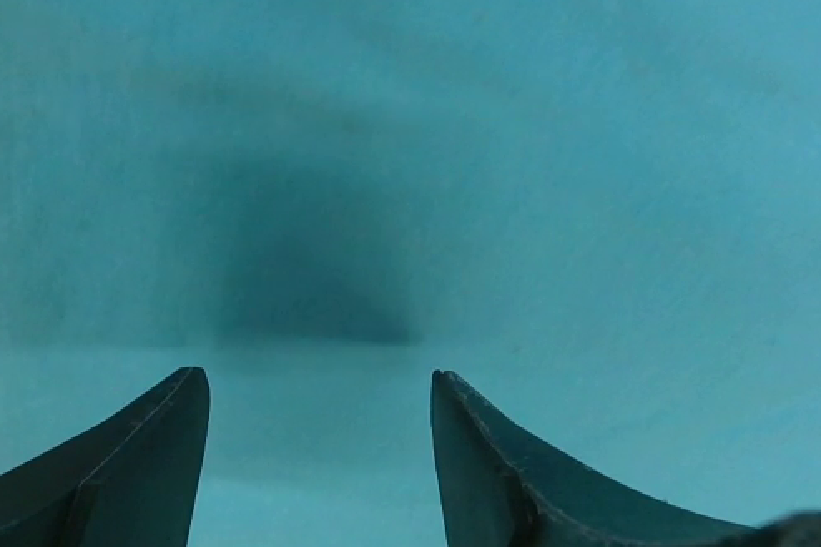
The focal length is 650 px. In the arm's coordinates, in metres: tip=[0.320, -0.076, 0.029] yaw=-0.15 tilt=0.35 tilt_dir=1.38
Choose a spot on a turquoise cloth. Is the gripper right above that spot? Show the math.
Turquoise cloth: pixel (321, 135)
Where the gripper would land: (318, 335)
Offset right in the image ≈ 0.001 m
Offset up in the image ≈ 0.052 m
Image right, in the arm's axes = (cos(yaw), sin(yaw)) = (cos(-0.15), sin(-0.15)) = (0.989, -0.149)
Image up, in the arm's axes = (-sin(yaw), cos(yaw)) = (0.149, 0.989)
Move = offset right × image right + offset up × image up = 0.001 × (0.989, -0.149) + 0.052 × (0.149, 0.989) = (0.009, 0.051) m
New position = tip + move = (0.320, -0.076) + (0.009, 0.051) = (0.329, -0.025) m
Length of the move = √(0.009² + 0.051²) = 0.052 m
Lined up (within 0.02 m)? 0.052 ≥ 0.02, so no
